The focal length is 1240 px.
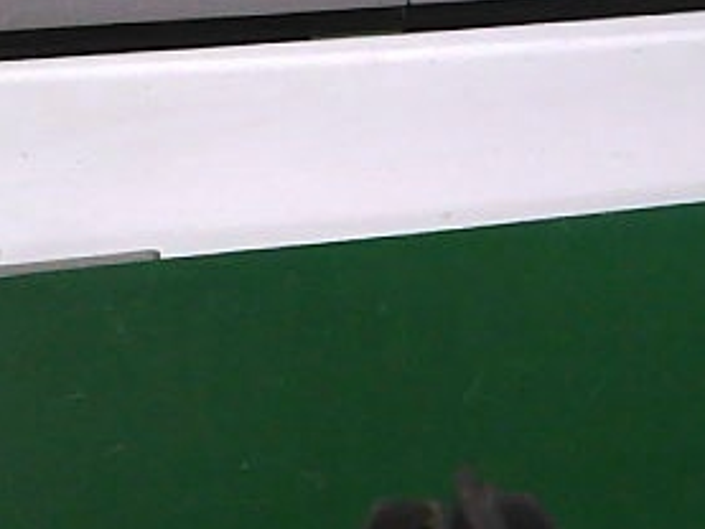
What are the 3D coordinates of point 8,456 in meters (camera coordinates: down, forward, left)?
(0.054, 0.360, 0.096)

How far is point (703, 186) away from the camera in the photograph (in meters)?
0.511

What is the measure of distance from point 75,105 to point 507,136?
18.7cm

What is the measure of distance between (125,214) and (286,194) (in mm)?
64

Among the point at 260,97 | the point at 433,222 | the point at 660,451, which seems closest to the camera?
the point at 660,451

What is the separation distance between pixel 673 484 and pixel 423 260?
0.108 m

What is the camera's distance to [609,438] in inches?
13.99

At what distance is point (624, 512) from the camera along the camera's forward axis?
0.339 meters

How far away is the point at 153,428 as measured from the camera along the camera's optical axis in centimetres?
36.4

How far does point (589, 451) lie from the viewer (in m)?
0.352

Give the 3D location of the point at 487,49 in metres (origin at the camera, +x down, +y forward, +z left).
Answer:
(-0.099, 0.572, -0.062)

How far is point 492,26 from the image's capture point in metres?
0.582

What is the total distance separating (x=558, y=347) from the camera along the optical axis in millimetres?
377

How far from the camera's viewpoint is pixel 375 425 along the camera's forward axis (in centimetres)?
36.1

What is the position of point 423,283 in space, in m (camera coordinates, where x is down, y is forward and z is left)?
(0.006, 0.395, -0.023)

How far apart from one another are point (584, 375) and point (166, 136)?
0.241 meters

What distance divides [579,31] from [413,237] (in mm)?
216

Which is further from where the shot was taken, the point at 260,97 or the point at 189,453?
the point at 260,97

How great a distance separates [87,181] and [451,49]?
0.174 metres

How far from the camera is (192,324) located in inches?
15.26

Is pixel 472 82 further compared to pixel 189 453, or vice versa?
pixel 472 82

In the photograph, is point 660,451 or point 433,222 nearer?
point 660,451

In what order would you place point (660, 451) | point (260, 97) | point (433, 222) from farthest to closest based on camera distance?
point (260, 97) → point (433, 222) → point (660, 451)
